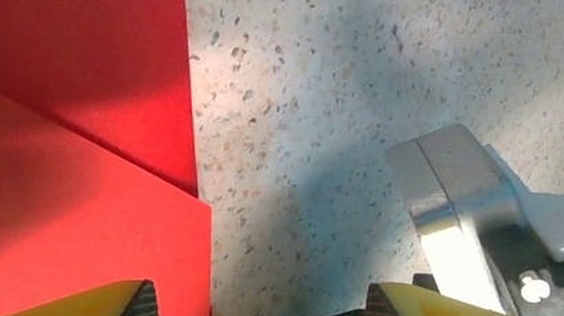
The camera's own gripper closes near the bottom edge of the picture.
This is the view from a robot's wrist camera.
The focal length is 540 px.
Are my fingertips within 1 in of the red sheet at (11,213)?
no
